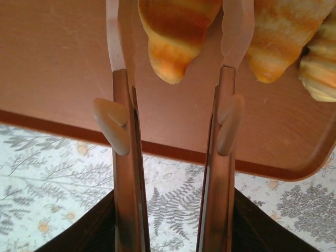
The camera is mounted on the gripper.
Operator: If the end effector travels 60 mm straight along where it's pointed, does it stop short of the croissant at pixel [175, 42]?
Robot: Yep
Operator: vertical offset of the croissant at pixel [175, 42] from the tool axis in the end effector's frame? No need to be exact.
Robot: 61 mm up
